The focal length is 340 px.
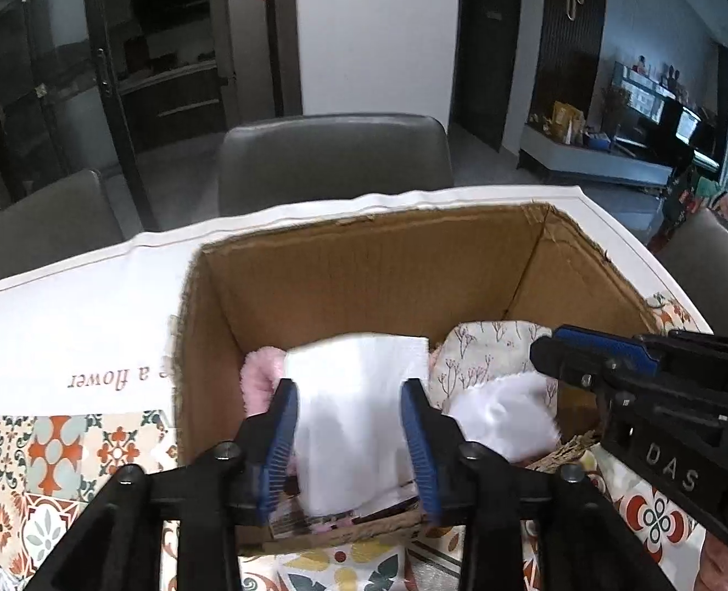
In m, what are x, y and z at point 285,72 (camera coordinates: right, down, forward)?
(-0.261, -0.775, 0.961)

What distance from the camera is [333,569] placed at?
171mm

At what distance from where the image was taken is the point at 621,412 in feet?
0.241

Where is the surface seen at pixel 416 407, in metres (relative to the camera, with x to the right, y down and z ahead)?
(0.016, 0.034, 0.097)

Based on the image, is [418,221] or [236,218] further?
[236,218]

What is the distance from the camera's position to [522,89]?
6.491 ft

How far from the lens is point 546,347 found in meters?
0.138

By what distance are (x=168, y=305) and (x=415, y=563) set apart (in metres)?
0.348

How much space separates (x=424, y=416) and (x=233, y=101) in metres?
1.502

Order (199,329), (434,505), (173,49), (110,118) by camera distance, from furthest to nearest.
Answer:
(173,49) → (110,118) → (199,329) → (434,505)

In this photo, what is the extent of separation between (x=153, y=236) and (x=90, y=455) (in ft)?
1.068

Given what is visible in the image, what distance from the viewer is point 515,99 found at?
2103 millimetres

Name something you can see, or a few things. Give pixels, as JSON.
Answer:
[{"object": "textured white cloth", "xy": [353, 412]}]

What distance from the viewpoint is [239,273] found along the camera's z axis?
0.589 ft

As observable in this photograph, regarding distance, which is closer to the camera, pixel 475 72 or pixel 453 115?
pixel 475 72

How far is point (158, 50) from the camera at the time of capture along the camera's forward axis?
7.007ft

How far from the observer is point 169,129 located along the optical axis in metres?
2.456

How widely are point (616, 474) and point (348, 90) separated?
1.274 m
